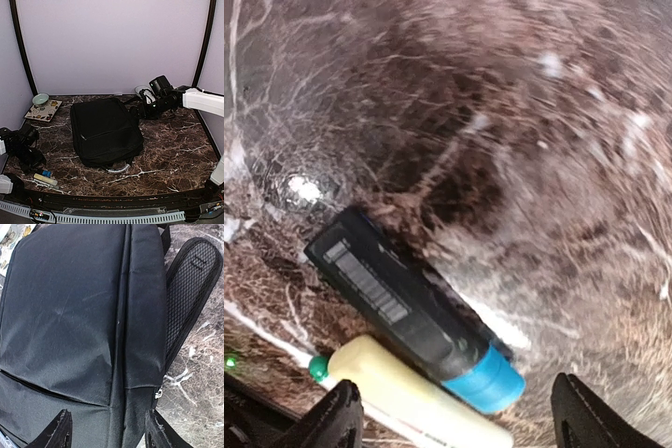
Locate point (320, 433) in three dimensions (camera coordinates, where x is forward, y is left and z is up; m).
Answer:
(0.058, 0.029, -0.047)

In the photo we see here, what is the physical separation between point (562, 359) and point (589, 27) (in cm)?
14.5

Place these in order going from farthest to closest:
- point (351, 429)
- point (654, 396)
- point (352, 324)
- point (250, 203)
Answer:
1. point (654, 396)
2. point (352, 324)
3. point (250, 203)
4. point (351, 429)

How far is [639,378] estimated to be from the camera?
0.531ft

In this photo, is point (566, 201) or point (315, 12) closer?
point (315, 12)

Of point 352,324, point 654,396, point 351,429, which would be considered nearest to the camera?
point 351,429

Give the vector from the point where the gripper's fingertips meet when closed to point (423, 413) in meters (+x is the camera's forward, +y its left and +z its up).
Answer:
(0.029, 0.014, -0.027)

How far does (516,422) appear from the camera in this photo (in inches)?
6.17

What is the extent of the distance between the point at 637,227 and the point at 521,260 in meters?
0.054

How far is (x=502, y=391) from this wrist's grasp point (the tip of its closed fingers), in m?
0.037

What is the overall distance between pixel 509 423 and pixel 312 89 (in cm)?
18.6

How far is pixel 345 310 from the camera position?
0.115 m

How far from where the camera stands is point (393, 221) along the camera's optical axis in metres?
0.106

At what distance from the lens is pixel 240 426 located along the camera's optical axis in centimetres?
11.8

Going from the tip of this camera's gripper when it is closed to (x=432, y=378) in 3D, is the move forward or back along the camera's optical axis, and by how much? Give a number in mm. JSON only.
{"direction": "forward", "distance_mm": 27}

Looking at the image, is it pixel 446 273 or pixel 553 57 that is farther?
pixel 446 273

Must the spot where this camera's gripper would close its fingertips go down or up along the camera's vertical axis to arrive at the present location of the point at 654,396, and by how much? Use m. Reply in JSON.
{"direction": "down", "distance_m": 0.071}

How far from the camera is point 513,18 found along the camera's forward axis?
8.6 cm

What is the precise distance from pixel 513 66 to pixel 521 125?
0.020 meters

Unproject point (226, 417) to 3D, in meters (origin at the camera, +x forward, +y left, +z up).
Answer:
(0.114, 0.112, -0.097)

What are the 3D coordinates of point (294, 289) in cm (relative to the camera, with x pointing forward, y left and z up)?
(11.0, 5.8, -2.5)

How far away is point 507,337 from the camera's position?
5.13 inches

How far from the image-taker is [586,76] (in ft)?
0.312

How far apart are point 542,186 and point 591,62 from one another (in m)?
0.048

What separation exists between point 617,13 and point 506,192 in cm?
8.0

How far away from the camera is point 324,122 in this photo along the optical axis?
0.091m

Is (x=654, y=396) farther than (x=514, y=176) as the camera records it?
Yes
